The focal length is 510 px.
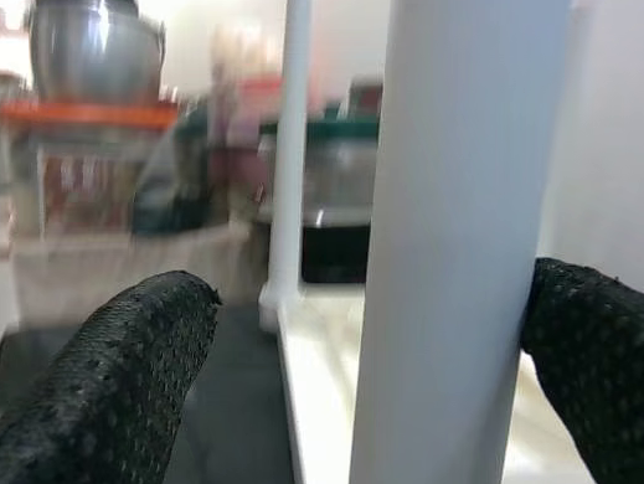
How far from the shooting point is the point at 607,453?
2.79 inches

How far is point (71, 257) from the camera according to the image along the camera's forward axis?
1.111m

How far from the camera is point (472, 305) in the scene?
8.7 cm

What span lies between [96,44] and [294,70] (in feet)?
2.449

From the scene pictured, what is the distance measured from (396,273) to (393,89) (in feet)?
0.108

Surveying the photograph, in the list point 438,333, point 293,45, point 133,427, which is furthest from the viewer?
point 293,45

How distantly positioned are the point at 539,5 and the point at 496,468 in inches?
3.20

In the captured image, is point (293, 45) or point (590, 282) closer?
point (590, 282)

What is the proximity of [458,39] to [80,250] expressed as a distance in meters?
1.174

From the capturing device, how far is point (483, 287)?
0.086m

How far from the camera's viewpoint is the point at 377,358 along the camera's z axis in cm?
9.7

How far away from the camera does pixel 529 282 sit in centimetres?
8.9

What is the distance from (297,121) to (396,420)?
552 mm

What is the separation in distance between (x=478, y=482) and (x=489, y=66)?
73mm

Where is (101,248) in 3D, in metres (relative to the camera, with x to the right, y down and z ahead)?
(-0.491, 0.015, 1.140)

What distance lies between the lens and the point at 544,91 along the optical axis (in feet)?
0.268

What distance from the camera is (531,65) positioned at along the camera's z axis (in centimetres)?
7.9

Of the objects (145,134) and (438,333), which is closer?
(438,333)

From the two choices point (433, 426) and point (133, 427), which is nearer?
point (133, 427)

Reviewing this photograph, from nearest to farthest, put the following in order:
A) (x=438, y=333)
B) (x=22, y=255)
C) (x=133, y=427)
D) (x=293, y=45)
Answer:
(x=133, y=427), (x=438, y=333), (x=293, y=45), (x=22, y=255)

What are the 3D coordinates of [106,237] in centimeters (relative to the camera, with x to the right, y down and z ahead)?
(-48.4, -1.0, 115.1)

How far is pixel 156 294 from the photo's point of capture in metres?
0.083

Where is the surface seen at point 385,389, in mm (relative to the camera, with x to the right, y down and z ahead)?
(12, 28, 96)
